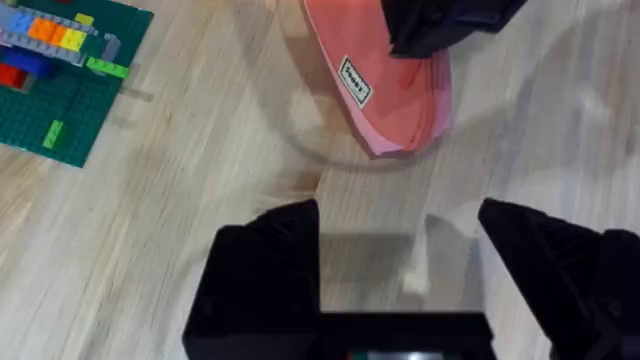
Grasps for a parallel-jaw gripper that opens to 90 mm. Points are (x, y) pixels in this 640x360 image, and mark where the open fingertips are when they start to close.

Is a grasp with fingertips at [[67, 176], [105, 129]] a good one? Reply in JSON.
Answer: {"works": false, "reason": "misses"}

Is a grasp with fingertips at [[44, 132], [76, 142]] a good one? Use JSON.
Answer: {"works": true}

